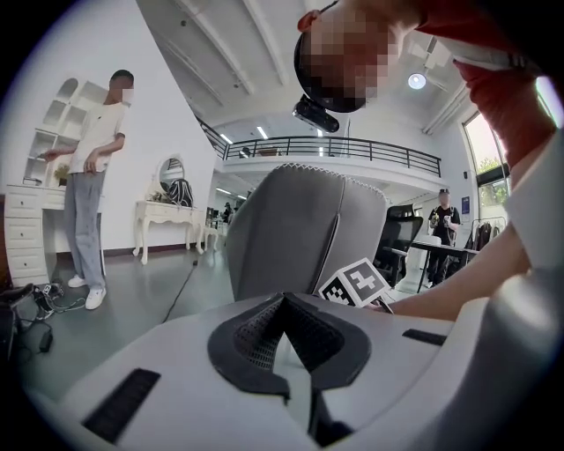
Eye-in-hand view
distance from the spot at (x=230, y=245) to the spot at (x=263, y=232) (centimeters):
12.2
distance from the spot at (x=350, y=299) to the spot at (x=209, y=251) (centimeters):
271.1
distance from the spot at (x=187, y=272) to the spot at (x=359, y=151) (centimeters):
513.5
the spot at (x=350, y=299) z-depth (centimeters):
17.5
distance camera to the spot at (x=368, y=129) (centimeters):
367.2
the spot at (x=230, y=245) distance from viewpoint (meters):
0.318
